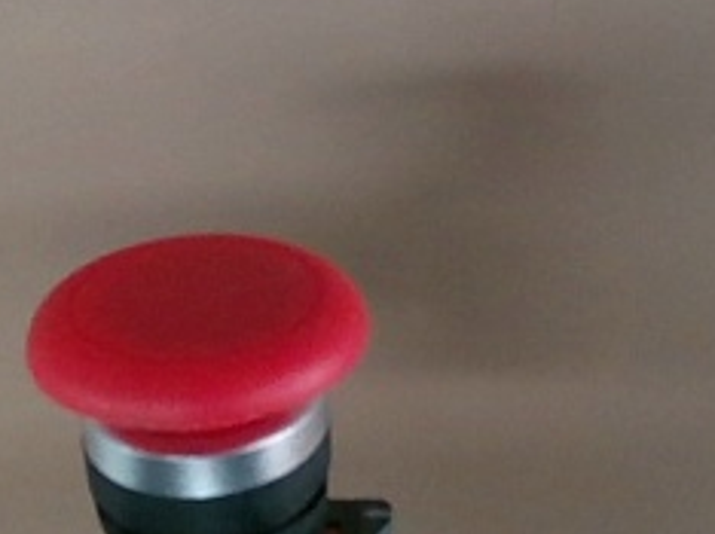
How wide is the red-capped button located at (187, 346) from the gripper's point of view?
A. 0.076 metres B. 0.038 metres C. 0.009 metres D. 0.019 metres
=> B.
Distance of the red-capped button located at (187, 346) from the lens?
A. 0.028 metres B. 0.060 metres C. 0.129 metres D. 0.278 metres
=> C.
